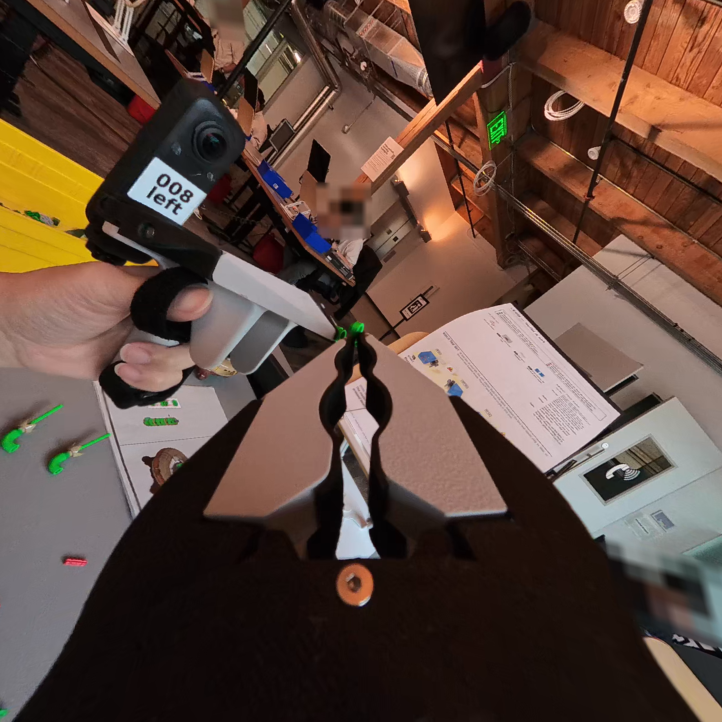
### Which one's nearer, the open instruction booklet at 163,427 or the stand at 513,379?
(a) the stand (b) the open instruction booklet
(b)

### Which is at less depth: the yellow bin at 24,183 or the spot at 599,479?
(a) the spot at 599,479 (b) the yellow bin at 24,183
(b)

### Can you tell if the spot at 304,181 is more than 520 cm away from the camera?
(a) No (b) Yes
(a)

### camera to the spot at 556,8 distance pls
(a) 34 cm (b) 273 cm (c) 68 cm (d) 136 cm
(b)

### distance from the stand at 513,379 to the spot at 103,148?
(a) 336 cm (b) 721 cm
(a)

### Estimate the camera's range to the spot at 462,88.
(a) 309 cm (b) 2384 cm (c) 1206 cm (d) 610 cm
(a)

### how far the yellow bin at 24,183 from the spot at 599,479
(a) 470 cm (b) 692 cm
(a)

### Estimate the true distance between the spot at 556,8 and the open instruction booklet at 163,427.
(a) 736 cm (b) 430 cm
(b)

